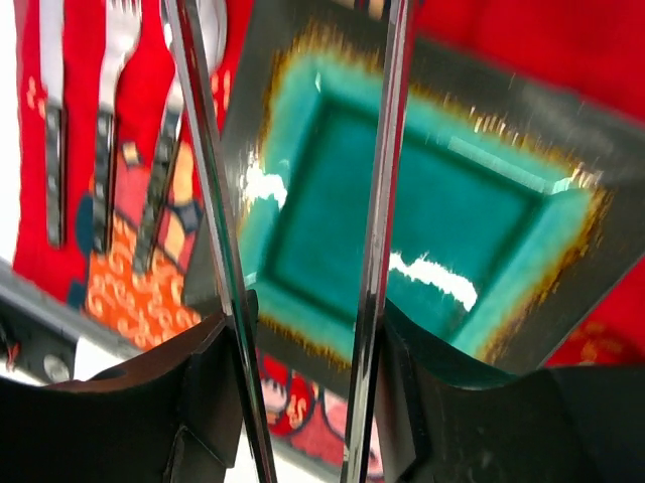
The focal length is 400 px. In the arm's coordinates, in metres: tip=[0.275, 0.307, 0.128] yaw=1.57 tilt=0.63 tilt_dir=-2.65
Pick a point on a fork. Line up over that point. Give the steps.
Fork: pixel (102, 195)
Going straight down, the gripper lands at: (365, 233)
Offset right in the picture ~ -0.189 m
Offset up in the picture ~ 0.013 m
Picture right, in the arm's axes = (cos(yaw), sin(yaw)) = (cos(1.57), sin(1.57)) = (0.001, 1.000)
Picture up, in the arm's axes = (-sin(yaw), cos(yaw)) = (-1.000, 0.001)
Move = offset right * picture right + offset up * picture up = -0.189 * (0.001, 1.000) + 0.013 * (-1.000, 0.001) = (-0.013, -0.189) m
Goal = tip + move = (0.275, 0.307) + (-0.013, -0.189) = (0.262, 0.118) m
Distance to move = sqrt((-0.013)**2 + (-0.189)**2) = 0.189 m
Lined up to begin with (within 0.02 m)? 0.189 >= 0.02, so no
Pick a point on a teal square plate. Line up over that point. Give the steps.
Teal square plate: pixel (520, 195)
Going straight down, the gripper lands at: (365, 233)
Offset right in the picture ~ 0.076 m
Offset up in the picture ~ 0.026 m
Picture right, in the arm's axes = (cos(yaw), sin(yaw)) = (cos(1.57), sin(1.57)) = (0.001, 1.000)
Picture up, in the arm's axes = (-sin(yaw), cos(yaw)) = (-1.000, 0.001)
Move = offset right * picture right + offset up * picture up = 0.076 * (0.001, 1.000) + 0.026 * (-1.000, 0.001) = (-0.026, 0.076) m
Goal = tip + move = (0.275, 0.307) + (-0.026, 0.076) = (0.249, 0.383) m
Distance to move = sqrt((-0.026)**2 + 0.076**2) = 0.080 m
Lined up to begin with (within 0.02 m)? 0.080 >= 0.02, so no
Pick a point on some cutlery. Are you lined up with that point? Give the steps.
Cutlery: pixel (52, 70)
Going straight down, the gripper lands at: (365, 233)
Offset right in the picture ~ -0.206 m
Offset up in the picture ~ 0.094 m
Picture right, in the arm's axes = (cos(yaw), sin(yaw)) = (cos(1.57), sin(1.57)) = (0.001, 1.000)
Picture up, in the arm's axes = (-sin(yaw), cos(yaw)) = (-1.000, 0.001)
Move = offset right * picture right + offset up * picture up = -0.206 * (0.001, 1.000) + 0.094 * (-1.000, 0.001) = (-0.094, -0.206) m
Goal = tip + move = (0.275, 0.307) + (-0.094, -0.206) = (0.181, 0.101) m
Distance to move = sqrt((-0.094)**2 + (-0.206)**2) = 0.226 m
Lined up (within 0.02 m)? 0.226 >= 0.02, so no
